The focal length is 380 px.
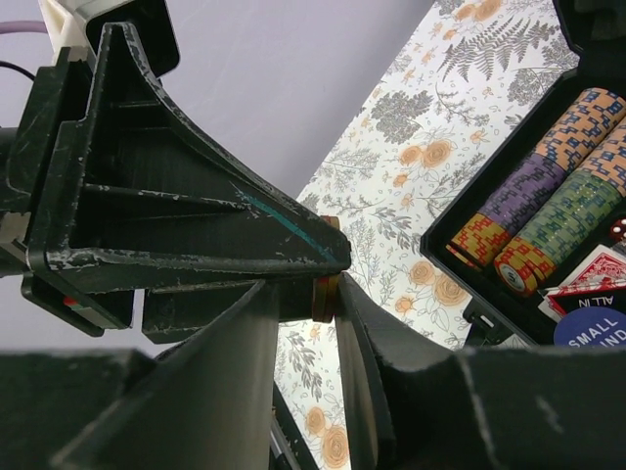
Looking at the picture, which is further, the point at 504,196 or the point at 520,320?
the point at 504,196

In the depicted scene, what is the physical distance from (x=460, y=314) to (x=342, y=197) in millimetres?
268

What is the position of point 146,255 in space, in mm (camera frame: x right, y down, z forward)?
(-44, 5, 101)

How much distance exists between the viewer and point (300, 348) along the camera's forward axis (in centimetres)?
49.5

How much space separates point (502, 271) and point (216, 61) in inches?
19.69

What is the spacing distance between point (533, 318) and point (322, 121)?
520 millimetres

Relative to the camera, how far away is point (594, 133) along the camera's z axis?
0.31 metres

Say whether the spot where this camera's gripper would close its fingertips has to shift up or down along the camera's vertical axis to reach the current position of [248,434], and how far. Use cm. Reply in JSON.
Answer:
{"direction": "down", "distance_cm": 2.5}

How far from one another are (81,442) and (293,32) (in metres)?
0.68

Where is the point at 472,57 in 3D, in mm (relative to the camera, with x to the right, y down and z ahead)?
(216, -239, 509)

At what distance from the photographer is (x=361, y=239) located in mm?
505

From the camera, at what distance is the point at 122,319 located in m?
0.14

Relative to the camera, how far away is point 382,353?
7.2cm

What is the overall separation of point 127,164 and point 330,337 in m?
0.38

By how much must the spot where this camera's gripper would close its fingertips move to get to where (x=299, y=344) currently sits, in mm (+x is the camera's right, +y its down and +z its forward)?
(-13, 123, 351)

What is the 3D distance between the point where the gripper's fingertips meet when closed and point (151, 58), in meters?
0.14

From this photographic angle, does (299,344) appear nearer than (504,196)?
No

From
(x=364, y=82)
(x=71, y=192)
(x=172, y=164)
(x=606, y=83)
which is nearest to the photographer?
(x=71, y=192)

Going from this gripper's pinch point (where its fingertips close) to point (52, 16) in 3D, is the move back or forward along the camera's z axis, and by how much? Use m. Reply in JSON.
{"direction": "forward", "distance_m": 0.024}

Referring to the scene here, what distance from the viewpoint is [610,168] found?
280 millimetres

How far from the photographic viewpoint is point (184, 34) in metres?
0.55

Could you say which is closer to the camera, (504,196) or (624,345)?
(624,345)

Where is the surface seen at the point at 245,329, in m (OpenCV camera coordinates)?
(-0.015, 0.022, 0.090)

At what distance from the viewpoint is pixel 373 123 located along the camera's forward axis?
60.5 cm

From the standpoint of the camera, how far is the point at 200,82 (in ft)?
1.92

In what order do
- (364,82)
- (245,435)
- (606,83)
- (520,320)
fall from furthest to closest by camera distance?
1. (364,82)
2. (606,83)
3. (520,320)
4. (245,435)

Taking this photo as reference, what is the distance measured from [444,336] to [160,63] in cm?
32.2
